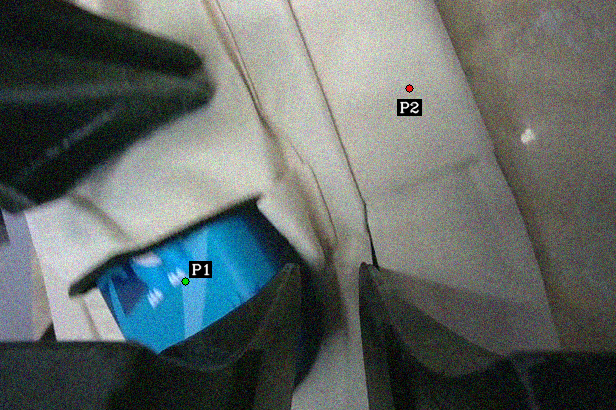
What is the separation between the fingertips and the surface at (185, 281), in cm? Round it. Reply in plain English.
Straight-line range from the fingertips to the surface at (185, 281): 6 centimeters.
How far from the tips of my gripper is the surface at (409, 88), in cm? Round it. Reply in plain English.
Distance from the claw tips to the surface at (409, 88) is estimated at 7 centimeters.
